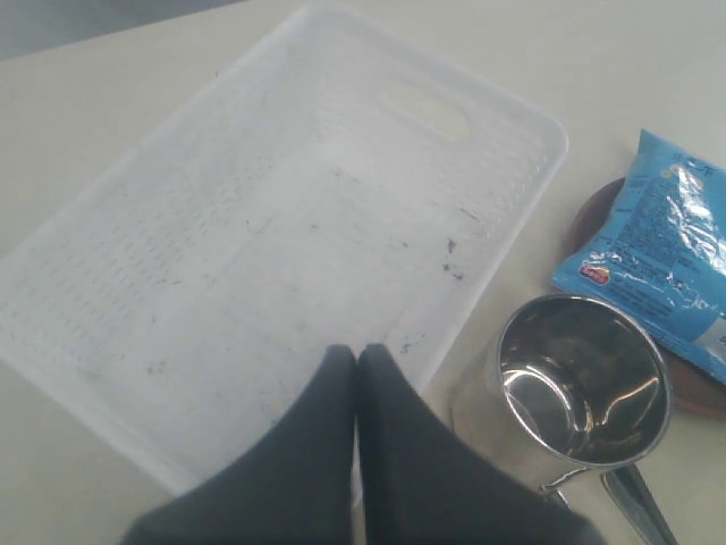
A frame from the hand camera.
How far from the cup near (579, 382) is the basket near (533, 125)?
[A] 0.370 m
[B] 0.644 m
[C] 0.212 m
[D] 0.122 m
[D] 0.122 m
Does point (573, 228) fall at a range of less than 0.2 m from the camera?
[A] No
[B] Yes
[A] No
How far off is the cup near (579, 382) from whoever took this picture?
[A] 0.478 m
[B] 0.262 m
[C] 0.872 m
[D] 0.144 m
[B] 0.262 m
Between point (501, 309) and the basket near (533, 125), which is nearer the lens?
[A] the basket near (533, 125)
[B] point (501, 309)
[A] the basket near (533, 125)
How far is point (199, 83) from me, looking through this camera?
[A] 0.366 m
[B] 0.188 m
[A] 0.366 m
